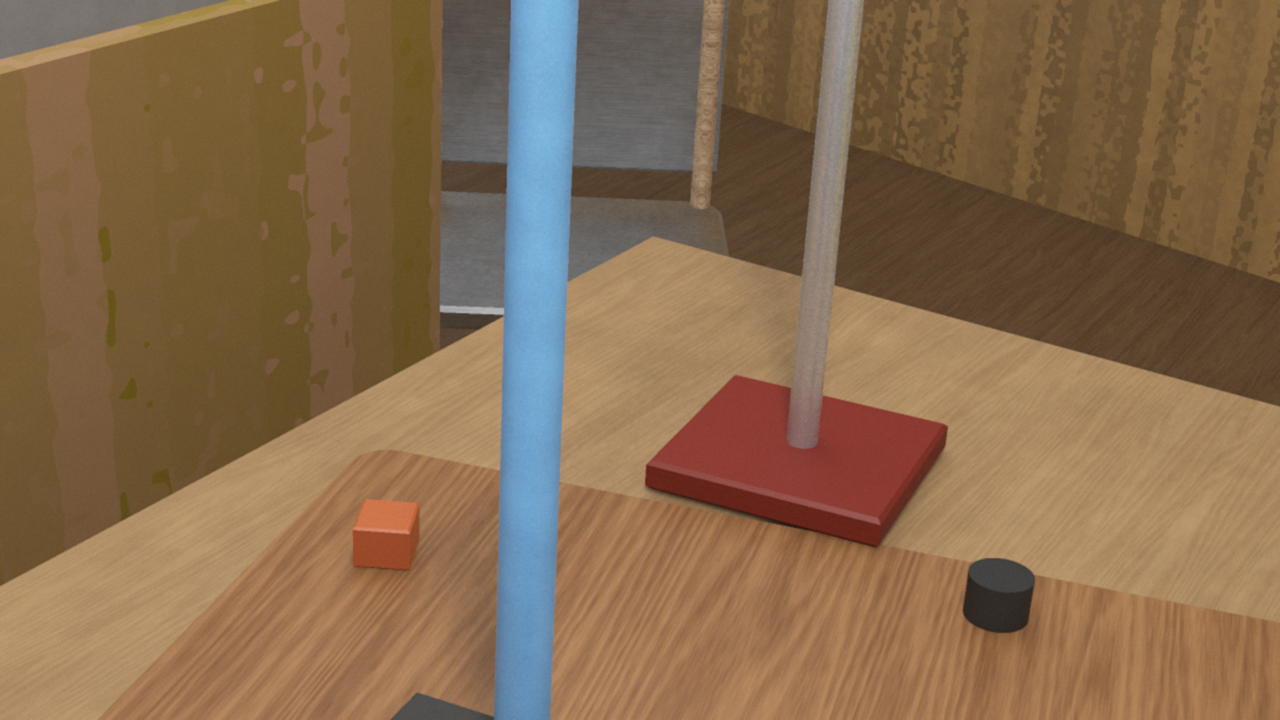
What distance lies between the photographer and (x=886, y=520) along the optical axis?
0.831 m

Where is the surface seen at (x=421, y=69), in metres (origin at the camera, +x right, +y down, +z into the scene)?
(-0.143, -0.190, 1.212)

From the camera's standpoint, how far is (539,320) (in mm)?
561

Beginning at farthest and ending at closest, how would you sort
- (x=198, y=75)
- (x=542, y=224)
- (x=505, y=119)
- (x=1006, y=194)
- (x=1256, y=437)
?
(x=1006, y=194)
(x=505, y=119)
(x=198, y=75)
(x=1256, y=437)
(x=542, y=224)

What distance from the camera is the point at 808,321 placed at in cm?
85.4

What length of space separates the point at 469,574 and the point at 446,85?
1829 mm

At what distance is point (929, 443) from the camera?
2.929ft

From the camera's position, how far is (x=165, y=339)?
107.1 centimetres

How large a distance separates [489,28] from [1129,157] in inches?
73.03

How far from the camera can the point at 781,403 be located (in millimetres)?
924

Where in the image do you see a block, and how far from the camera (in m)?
(386, 534), 0.783 m

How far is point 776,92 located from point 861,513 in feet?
12.388

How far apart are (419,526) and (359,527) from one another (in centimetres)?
3.5

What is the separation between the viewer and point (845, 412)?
919 mm

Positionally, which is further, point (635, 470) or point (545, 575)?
point (635, 470)

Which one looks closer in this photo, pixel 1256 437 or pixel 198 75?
pixel 1256 437

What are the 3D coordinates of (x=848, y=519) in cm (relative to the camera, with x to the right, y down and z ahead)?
(9.3, 7.1, 82.8)

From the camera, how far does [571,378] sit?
975 mm
